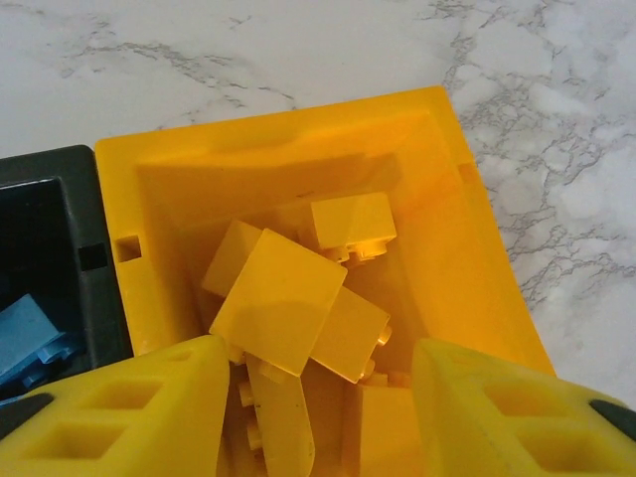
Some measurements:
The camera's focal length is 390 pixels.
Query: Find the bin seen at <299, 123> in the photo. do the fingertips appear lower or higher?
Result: Lower.
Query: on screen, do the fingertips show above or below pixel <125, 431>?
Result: Above.
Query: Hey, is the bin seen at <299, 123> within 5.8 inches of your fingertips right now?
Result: Yes.
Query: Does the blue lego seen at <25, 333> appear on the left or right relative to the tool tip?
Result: left
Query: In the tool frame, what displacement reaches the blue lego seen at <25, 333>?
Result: 4.2 inches left, 1.0 inches down and 1.3 inches forward.
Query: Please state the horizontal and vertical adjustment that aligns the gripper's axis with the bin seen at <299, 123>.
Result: 0.3 inches left and 1.7 inches up.
